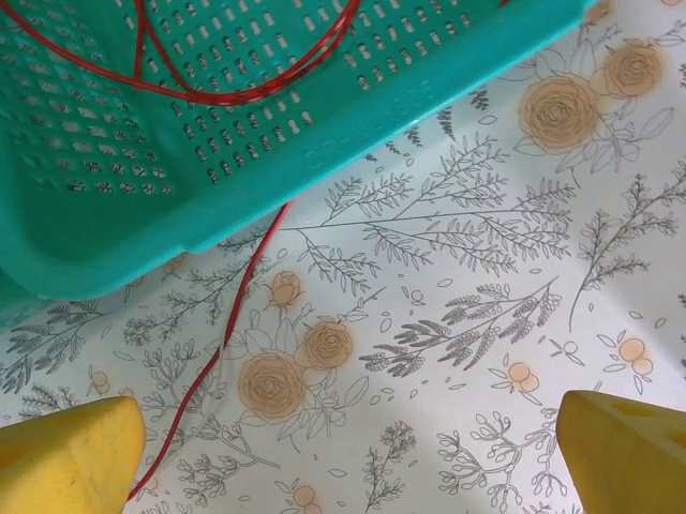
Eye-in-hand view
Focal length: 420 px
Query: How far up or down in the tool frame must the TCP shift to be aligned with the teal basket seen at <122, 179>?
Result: Up 2.2 centimeters.
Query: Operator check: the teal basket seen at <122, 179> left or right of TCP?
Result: Left.
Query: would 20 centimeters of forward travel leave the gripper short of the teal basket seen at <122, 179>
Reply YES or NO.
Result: NO.
